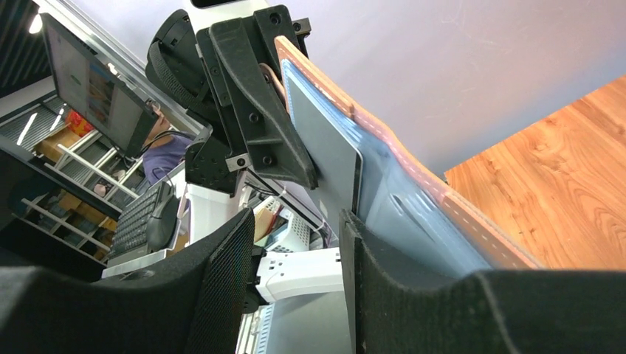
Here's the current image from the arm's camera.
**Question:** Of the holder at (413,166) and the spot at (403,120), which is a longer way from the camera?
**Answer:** spot at (403,120)

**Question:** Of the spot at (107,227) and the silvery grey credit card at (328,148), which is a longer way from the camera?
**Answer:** spot at (107,227)

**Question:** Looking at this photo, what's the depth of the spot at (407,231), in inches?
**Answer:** 4.0

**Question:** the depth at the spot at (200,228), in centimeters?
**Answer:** 38.9

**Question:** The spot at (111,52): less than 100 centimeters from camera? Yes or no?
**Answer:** yes

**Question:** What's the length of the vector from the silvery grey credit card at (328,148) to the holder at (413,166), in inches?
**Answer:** 1.8

